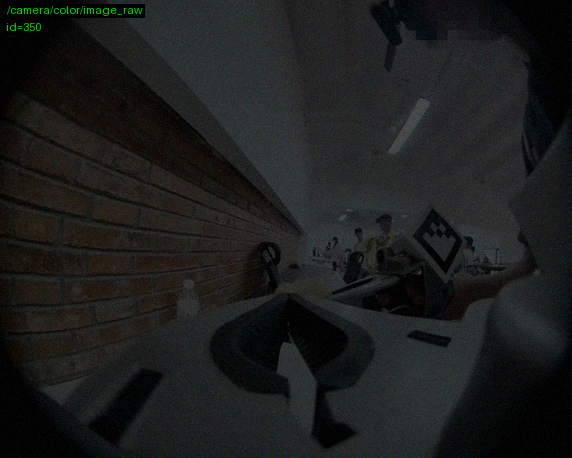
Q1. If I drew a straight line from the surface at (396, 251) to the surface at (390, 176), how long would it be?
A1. 365.4 cm

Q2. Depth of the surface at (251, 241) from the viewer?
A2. 85.3 cm

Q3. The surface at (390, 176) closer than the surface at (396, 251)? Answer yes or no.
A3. no

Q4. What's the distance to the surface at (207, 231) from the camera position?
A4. 48.5 cm

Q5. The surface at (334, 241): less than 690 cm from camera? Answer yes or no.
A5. yes

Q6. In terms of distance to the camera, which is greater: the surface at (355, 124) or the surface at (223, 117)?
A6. the surface at (355, 124)

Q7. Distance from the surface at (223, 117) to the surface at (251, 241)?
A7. 68.6 cm

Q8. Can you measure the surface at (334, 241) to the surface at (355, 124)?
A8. 354.2 cm

